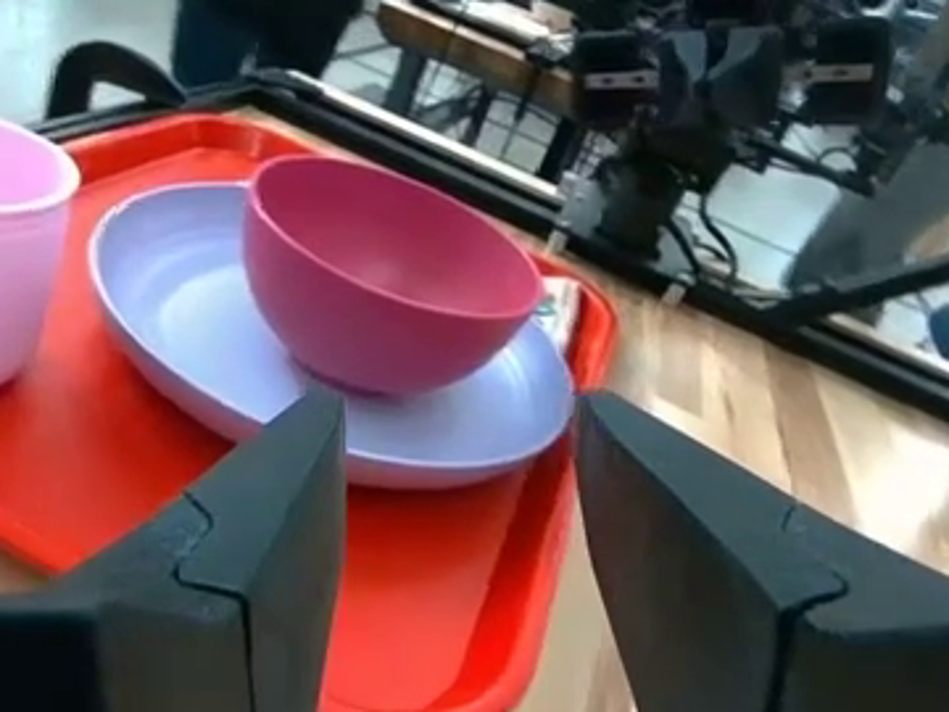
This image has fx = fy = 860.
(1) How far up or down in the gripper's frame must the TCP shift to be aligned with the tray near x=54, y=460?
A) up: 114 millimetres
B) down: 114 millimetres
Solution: B) down: 114 millimetres
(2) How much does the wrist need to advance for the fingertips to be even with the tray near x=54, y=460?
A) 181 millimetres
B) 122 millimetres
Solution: A) 181 millimetres
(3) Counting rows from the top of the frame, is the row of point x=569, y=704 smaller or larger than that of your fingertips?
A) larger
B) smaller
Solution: A) larger
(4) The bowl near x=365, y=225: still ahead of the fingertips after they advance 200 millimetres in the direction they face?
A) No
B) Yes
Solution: B) Yes
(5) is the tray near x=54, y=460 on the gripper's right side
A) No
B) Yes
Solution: A) No
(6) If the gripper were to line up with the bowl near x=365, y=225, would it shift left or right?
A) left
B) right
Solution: A) left
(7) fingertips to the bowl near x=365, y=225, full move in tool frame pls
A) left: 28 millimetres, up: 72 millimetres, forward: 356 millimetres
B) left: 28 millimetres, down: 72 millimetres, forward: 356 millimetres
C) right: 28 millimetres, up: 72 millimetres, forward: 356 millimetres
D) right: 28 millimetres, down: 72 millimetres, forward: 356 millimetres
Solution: B) left: 28 millimetres, down: 72 millimetres, forward: 356 millimetres
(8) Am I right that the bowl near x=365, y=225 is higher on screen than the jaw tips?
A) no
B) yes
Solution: B) yes
